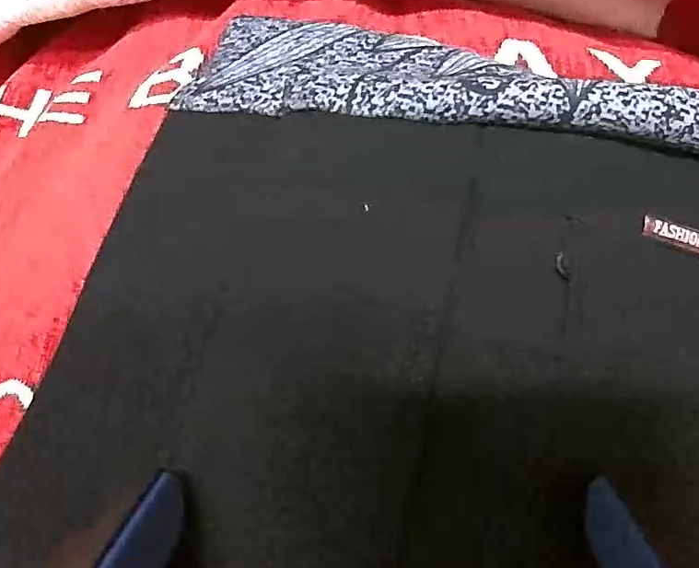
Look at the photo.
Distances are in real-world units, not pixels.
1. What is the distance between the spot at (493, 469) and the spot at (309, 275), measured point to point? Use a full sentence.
From the spot at (493, 469) to the spot at (309, 275) it is 5.7 centimeters.
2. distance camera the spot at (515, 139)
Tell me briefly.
The spot at (515, 139) is at a depth of 13.4 centimeters.
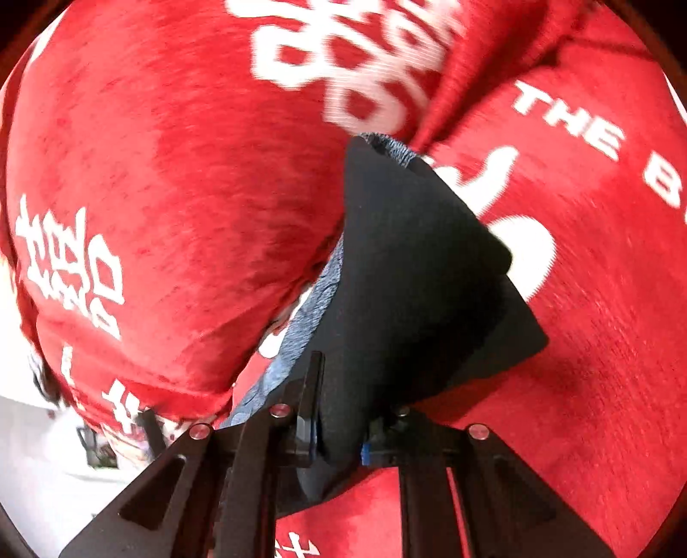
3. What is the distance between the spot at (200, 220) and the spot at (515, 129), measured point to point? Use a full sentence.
From the spot at (200, 220) to the spot at (515, 129) it is 26.7 centimeters.
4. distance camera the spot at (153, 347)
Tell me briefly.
The spot at (153, 347) is at a depth of 30.8 centimeters.
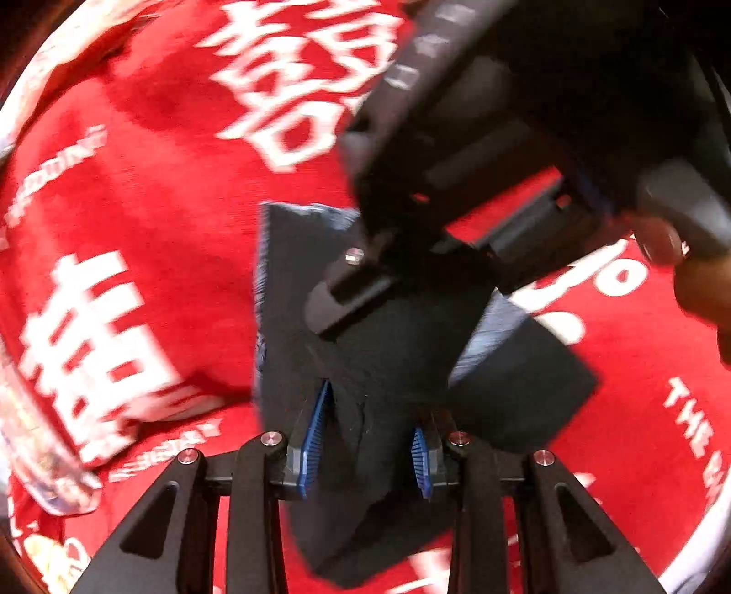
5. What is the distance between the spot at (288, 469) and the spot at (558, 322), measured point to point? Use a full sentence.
From the spot at (288, 469) to the spot at (558, 322) it is 31.2 centimeters.
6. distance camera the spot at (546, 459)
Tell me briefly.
The spot at (546, 459) is at a depth of 6.3 centimeters.
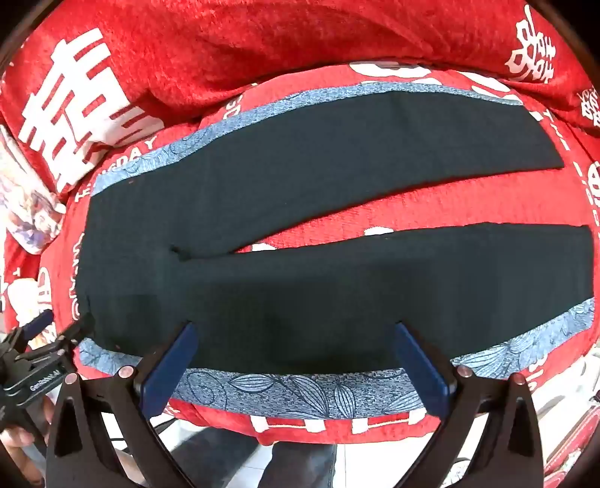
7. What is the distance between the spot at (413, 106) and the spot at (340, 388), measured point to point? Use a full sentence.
From the spot at (413, 106) to the spot at (340, 388) it is 29.6 centimeters.
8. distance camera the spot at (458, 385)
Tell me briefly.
The spot at (458, 385) is at a depth of 5.8 centimeters.
